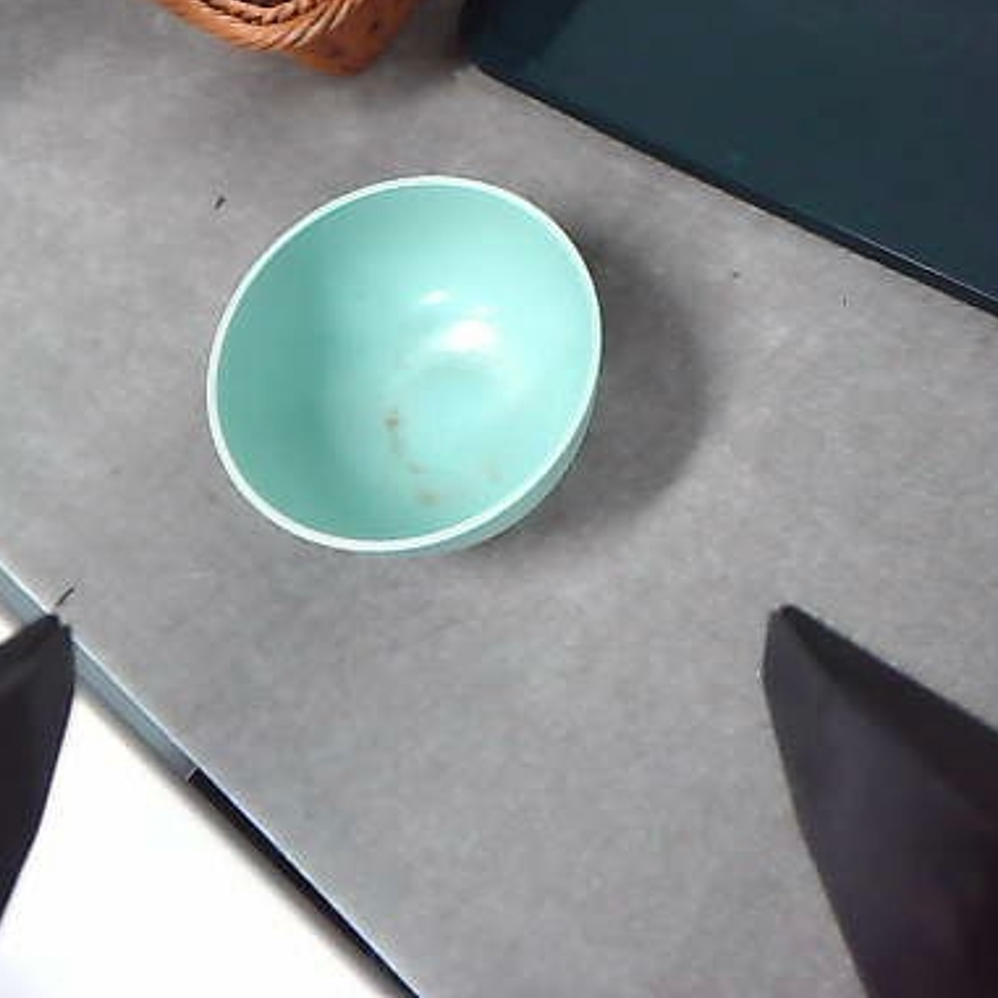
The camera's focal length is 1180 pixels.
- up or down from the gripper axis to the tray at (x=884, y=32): up
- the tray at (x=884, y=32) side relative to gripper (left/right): right
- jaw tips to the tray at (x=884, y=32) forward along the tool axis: 306 millimeters
